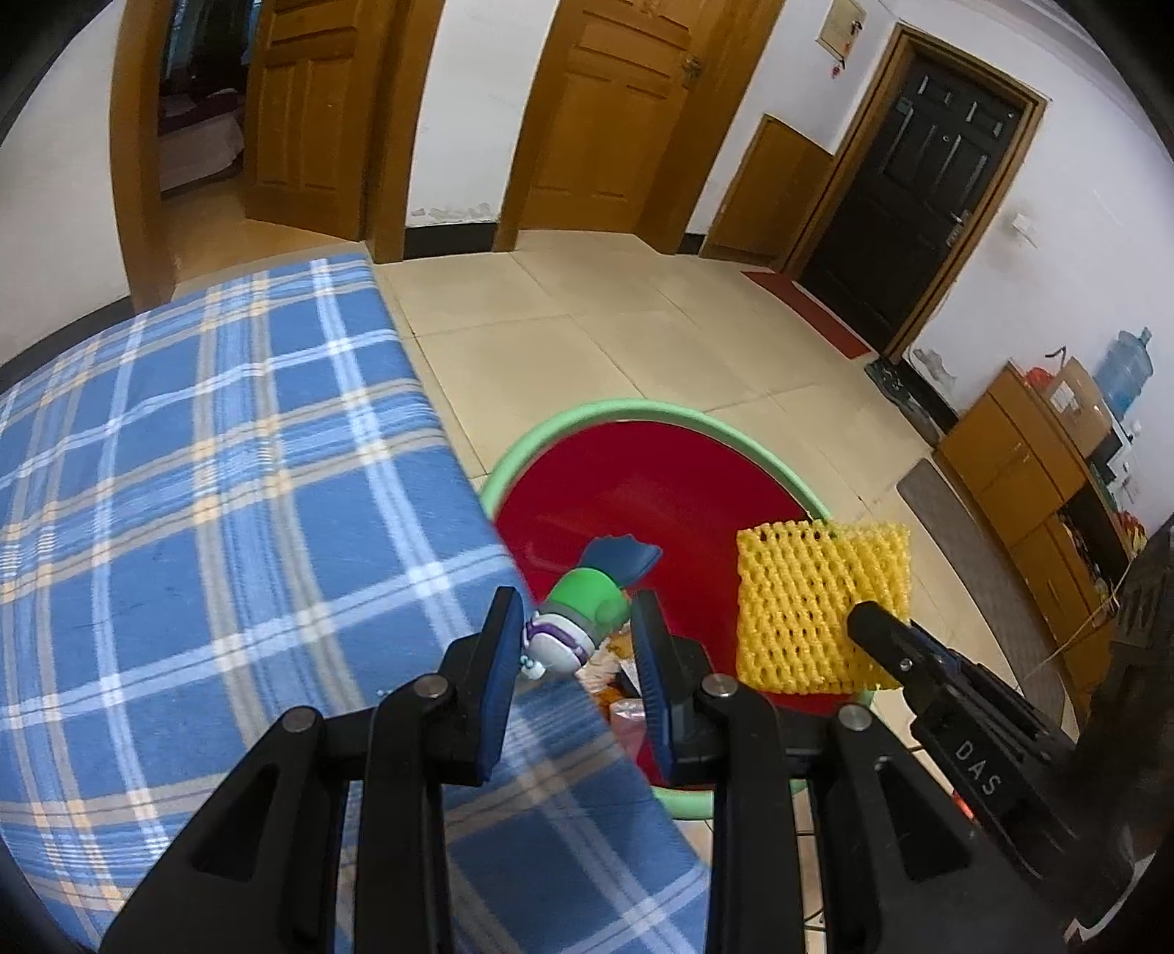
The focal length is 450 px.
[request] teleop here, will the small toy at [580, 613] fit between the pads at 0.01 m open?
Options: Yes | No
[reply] No
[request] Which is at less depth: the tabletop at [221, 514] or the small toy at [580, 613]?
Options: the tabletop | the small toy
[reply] the small toy
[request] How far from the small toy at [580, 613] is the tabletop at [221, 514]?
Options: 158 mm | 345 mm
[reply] 158 mm
